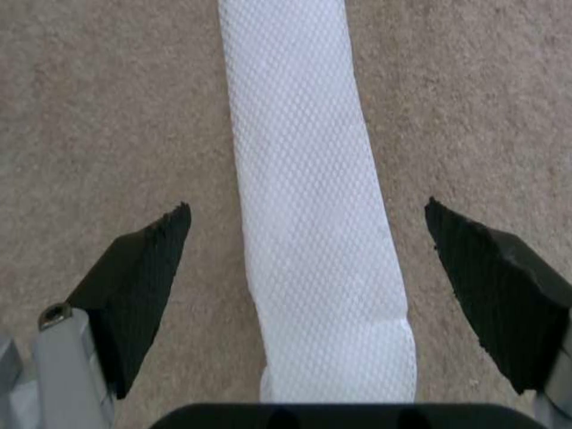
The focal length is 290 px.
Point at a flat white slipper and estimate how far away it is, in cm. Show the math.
Position in the image: (315, 196)
Endpoints: (241, 210), (380, 192)
Size in the image = √((380 − 241)² + (210 − 192)²) = 140 px
Actual size ≈ 9.8 cm
Distance = focal length × actual size / size in the image = 290 × 9.8 / 140 = 20.3 cm
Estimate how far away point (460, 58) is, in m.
0.23
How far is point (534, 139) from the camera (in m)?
0.23
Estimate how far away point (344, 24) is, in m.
0.21
